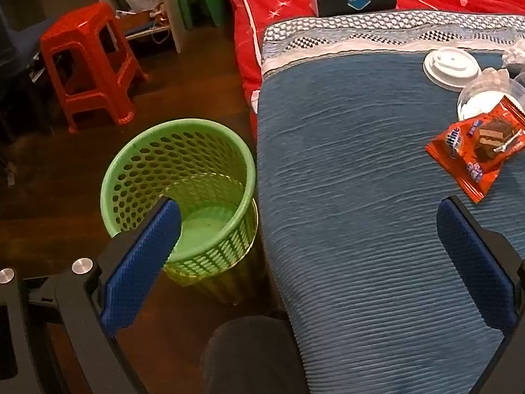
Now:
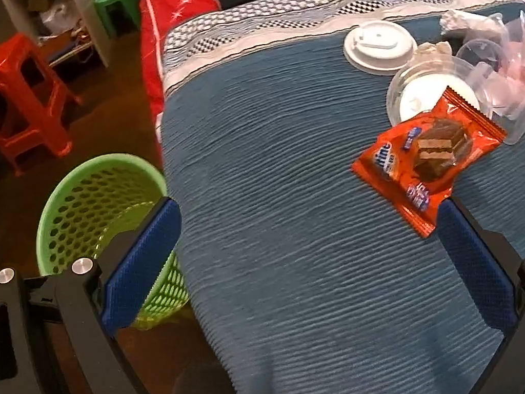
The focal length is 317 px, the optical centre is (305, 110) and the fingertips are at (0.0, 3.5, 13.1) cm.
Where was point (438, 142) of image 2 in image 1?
[493, 133]
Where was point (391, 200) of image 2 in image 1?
[453, 175]
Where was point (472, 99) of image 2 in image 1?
[520, 113]
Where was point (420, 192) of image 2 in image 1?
[476, 168]
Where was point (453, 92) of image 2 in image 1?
[508, 100]
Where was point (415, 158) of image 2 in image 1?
[475, 142]
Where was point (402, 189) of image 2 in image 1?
[464, 162]
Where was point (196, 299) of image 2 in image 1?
[275, 237]
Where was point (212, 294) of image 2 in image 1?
[294, 232]
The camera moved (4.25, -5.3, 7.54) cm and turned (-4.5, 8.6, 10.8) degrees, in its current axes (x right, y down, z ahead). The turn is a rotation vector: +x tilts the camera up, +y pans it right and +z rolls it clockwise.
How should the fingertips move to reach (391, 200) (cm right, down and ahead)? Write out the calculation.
Same point in image 1: (453, 175)
Lens distortion: large, but it has little effect on this depth
With the camera's turn undone = (453, 175) rotated by (4.5, -8.6, -10.8) degrees = (404, 124)
Disparity in y = 124 − 200 = -76 px
Pixels from centre = 124 − 110 = 14 px
Depth = (focal length × move down − pixels from centre × move ahead) ÷ disparity = (317 × (-5.3) − 14 × 7.54) ÷ (-76) = (-1680.1 − 105.56) ÷ (-76) = -1785.66 ÷ (-76) = 23.5 cm
Right of the camera ≈ 6.8 cm
Down from the camera ≈ 7.1 cm
Offset = (right, down, depth) − fingertips = (6.8, 7.1, 23.5) − (0.0, 3.5, 13.1) = (6.8, 3.6, 10.4) cm
Would the fingertips close on that exact spot? no
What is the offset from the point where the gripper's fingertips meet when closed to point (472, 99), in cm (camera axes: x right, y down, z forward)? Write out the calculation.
Same point in image 1: (520, 113)
Lens distortion: too large to triangulate
Estimated depth ≈ 25.6 cm
Right of the camera ≈ 15.0 cm
Down from the camera ≈ -1.0 cm
Offset = (right, down, depth) − fingertips = (15.0, -1.0, 25.6) − (0.0, 3.5, 13.1) = (15.0, -4.5, 12.5) cm
Would the fingertips close on that exact spot? no
